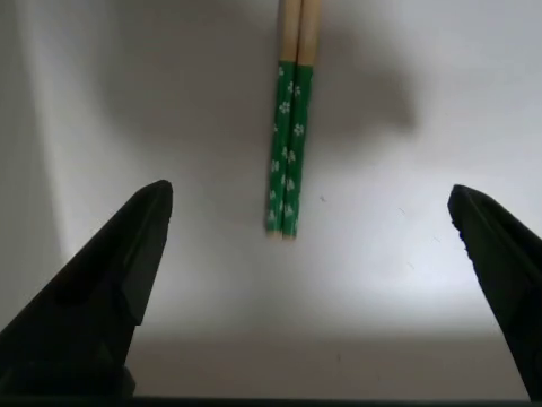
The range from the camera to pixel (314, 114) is 15.1 centimetres.
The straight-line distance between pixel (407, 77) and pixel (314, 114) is 3.9 centimetres.
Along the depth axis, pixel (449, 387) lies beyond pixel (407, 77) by 5.7 centimetres.
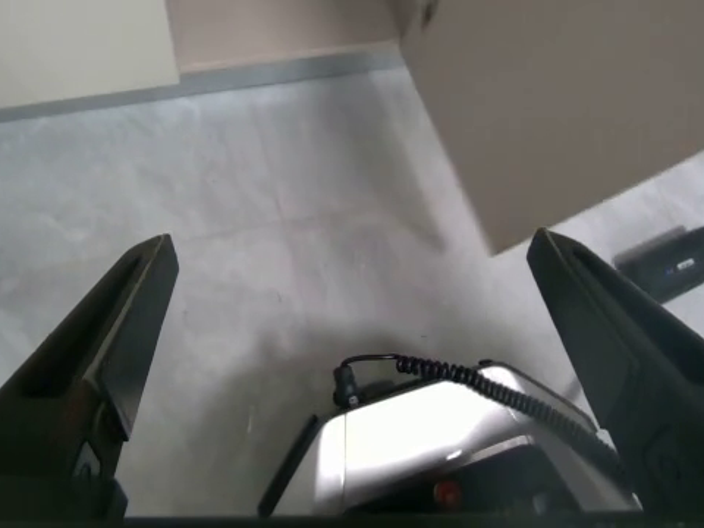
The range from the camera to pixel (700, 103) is 46.0 centimetres.
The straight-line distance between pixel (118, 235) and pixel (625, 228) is 94.9 centimetres.
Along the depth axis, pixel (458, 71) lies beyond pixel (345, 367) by 17.6 centimetres.
